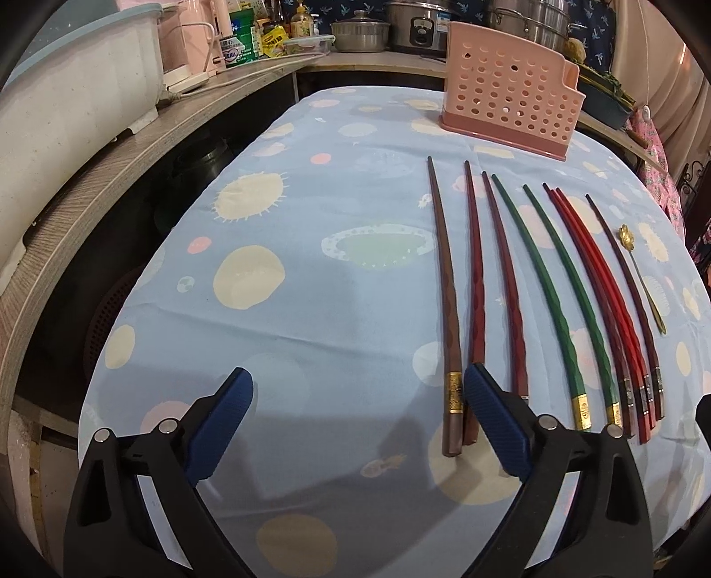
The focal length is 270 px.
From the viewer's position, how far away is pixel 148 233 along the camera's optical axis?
48.6cm

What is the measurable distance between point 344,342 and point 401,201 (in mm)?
118

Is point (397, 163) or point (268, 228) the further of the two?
point (397, 163)

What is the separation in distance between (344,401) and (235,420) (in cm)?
4.9

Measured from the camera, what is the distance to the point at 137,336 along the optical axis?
0.135 m

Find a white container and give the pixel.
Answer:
[67,98]

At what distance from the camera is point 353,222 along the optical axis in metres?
0.183

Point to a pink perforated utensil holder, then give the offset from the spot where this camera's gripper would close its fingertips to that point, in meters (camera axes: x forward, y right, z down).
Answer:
(507,89), offset (0.086, 0.174, -0.264)

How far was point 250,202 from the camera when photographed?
0.668 feet

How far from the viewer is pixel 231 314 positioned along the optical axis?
5.70 inches

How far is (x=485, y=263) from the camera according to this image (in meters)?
0.160

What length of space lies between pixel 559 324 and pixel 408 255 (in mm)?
105

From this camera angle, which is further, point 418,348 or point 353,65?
point 353,65

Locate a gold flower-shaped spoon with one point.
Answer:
(640, 276)

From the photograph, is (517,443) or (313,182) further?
(313,182)

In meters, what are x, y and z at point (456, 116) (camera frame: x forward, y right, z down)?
(0.269, 0.122, -0.209)

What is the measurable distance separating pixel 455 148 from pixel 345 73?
17.16 inches

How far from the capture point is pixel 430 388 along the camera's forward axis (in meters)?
0.119

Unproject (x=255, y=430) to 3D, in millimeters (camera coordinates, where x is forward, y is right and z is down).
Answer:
(108, -47, 66)

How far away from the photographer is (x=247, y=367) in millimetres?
127
